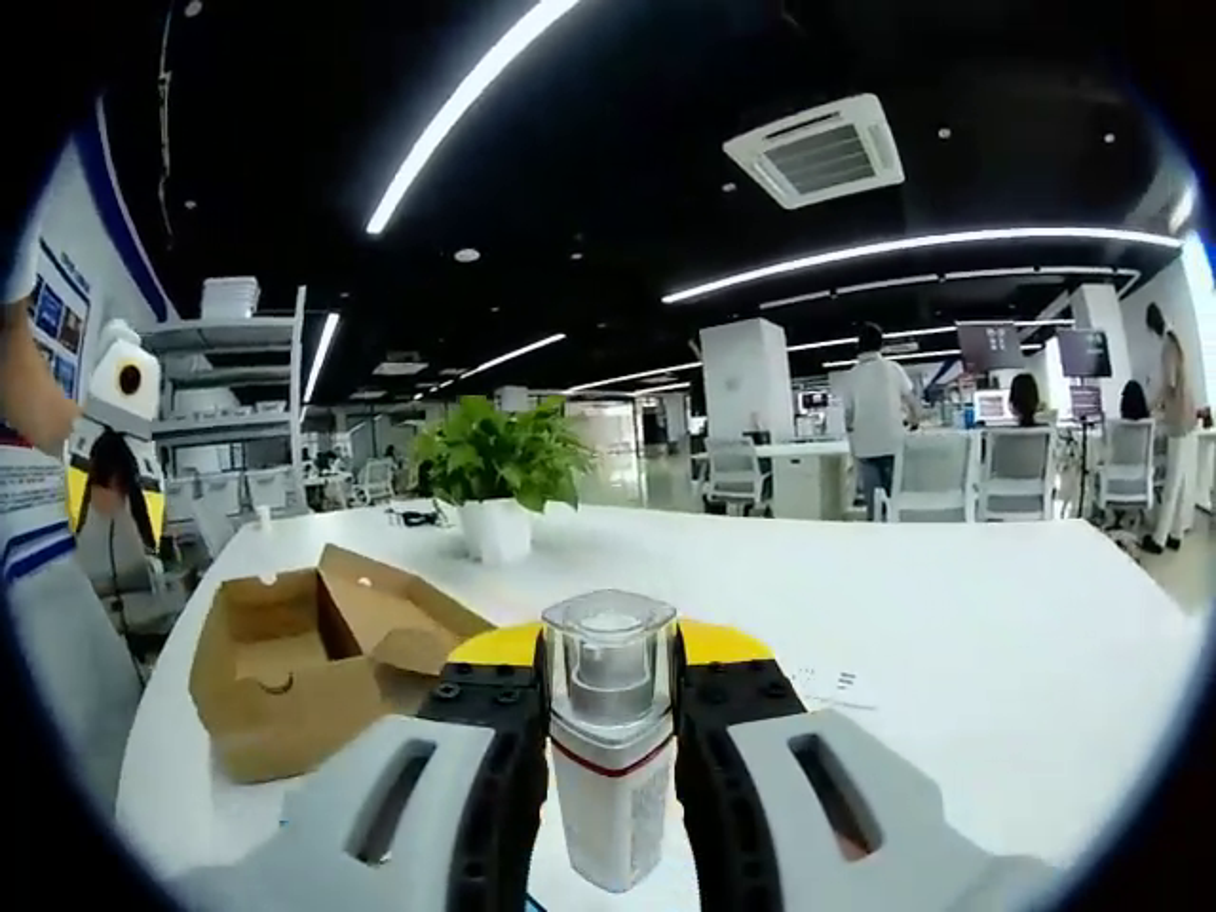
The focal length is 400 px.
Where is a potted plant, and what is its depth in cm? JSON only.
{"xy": [496, 464], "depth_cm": 70.4}
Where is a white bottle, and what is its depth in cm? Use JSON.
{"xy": [605, 637], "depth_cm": 8.8}
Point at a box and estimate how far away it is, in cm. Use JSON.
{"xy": [310, 654], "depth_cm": 32.7}
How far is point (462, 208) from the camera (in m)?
2.34
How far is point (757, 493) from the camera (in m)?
3.07
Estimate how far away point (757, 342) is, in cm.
521.6
